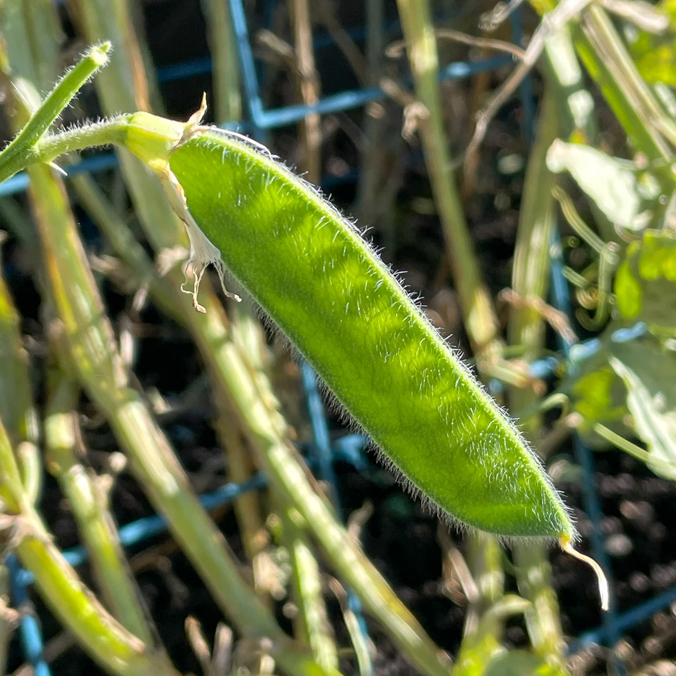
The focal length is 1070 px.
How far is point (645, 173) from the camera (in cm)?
13.3
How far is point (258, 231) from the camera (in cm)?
9.5
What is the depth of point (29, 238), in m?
0.15
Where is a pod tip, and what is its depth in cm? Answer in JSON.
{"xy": [594, 567], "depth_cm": 9.7}
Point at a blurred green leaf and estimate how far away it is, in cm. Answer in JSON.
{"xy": [606, 182], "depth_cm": 13.2}
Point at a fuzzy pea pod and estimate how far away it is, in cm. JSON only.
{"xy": [341, 321], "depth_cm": 9.7}
